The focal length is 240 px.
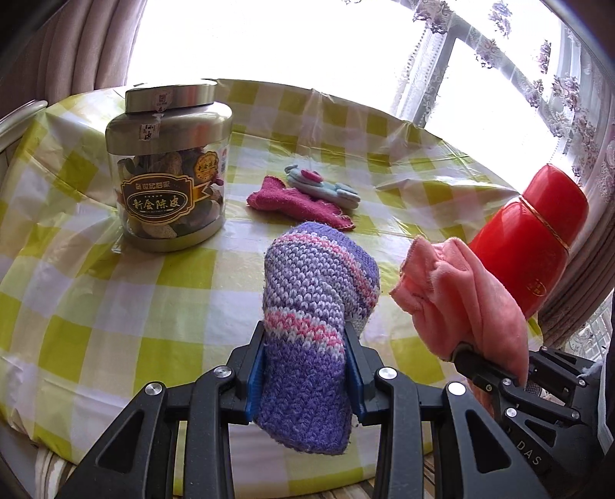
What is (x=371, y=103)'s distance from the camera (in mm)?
489

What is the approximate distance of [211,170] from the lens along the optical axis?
0.653 ft

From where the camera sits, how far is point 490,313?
0.103 metres

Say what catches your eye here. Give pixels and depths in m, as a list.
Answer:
- jar (169, 169): 0.166 m
- purple knitted sock (315, 307): 0.100 m
- magenta sock (296, 202): 0.300 m
- pale blue sock (322, 187): 0.347 m

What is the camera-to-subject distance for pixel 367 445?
5.44 inches

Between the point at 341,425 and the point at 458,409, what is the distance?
0.046 metres

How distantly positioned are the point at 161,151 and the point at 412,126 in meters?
0.607

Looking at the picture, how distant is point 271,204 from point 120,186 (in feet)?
0.609

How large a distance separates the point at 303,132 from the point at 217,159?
325 millimetres

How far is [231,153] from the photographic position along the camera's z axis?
1.315 feet

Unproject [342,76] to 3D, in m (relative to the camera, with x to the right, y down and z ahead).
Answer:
(0.096, -0.464, 0.444)

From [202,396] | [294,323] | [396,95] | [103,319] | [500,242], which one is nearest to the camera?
[202,396]

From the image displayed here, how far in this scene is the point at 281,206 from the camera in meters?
0.300

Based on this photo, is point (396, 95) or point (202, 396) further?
point (396, 95)

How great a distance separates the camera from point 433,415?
6.0 cm

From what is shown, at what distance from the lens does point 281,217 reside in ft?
1.034

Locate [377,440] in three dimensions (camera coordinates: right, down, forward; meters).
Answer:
(0.058, 0.138, 0.142)

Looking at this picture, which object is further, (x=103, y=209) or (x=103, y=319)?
(x=103, y=209)
